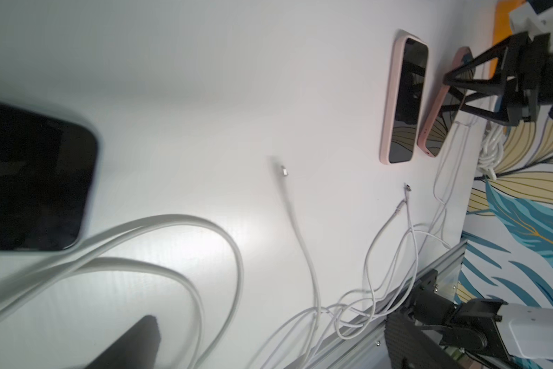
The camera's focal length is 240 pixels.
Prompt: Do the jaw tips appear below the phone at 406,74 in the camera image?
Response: Yes.

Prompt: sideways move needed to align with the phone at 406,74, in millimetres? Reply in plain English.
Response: For the phone at 406,74: 174 mm right.

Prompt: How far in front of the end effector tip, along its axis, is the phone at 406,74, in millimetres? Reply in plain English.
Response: That'd be 271 mm.

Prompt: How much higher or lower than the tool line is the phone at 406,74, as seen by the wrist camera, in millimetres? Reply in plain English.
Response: Jog 75 mm up.

